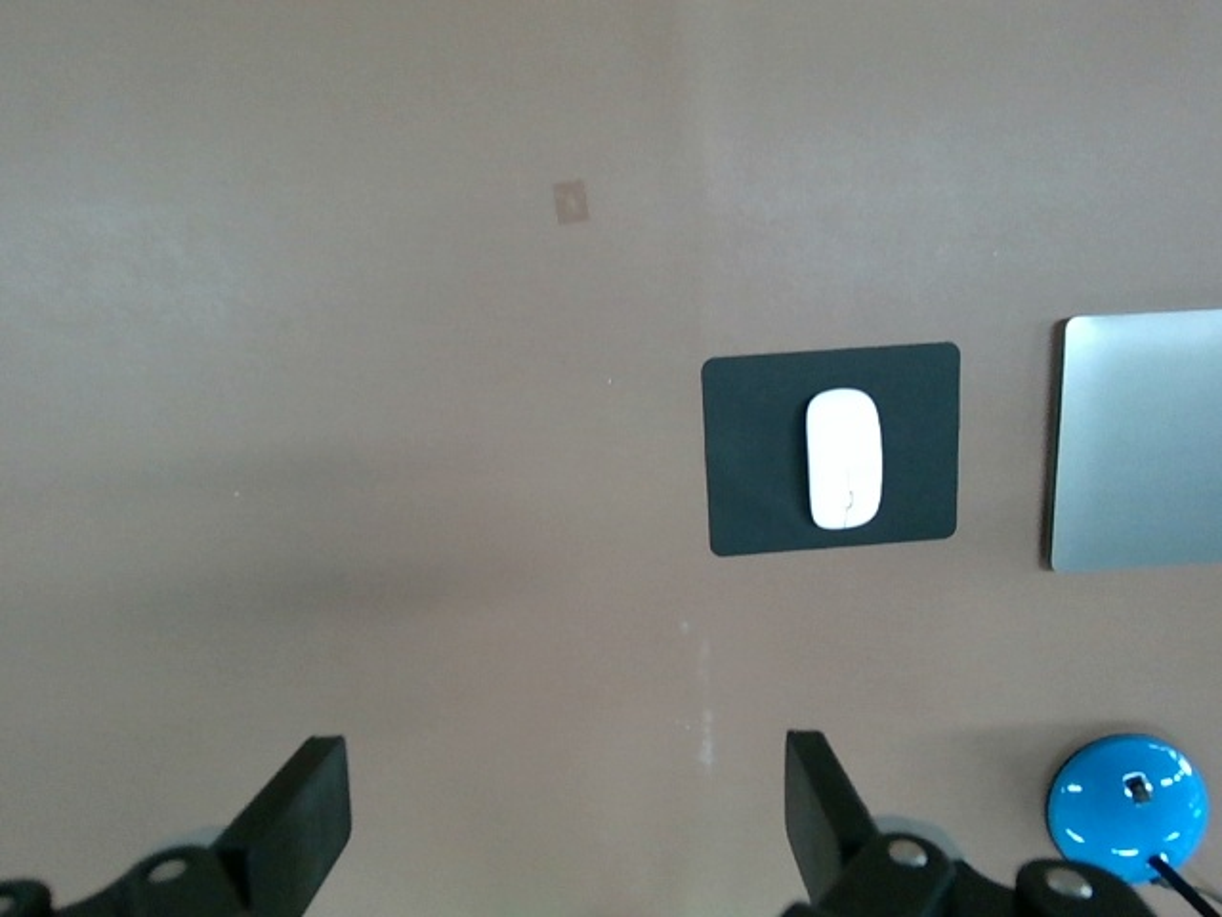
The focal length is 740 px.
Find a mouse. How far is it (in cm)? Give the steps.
Position in the image: (842, 415)
Edge pixels: (841, 388), (848, 527)
Size in pixels = √((848 - 841)² + (527 - 388)²) = 139 px
Actual size ≈ 11.4 cm
Depth = focal length × actual size / size in pixels = 740 × 11.4 / 139 = 60.7 cm
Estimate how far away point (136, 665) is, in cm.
61.4
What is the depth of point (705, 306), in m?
0.568
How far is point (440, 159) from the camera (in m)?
0.538
